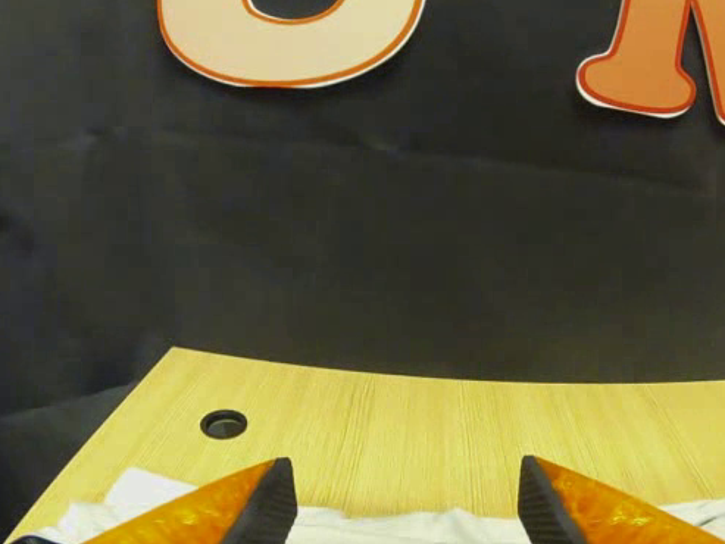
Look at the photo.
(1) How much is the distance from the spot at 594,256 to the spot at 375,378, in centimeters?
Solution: 32.6 centimeters
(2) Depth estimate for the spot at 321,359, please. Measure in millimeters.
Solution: 556 millimeters
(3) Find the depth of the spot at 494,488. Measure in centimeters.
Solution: 39.9 centimeters
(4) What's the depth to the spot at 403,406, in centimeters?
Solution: 54.1 centimeters
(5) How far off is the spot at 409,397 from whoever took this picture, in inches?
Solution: 21.8 inches
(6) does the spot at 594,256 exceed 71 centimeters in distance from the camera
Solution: no
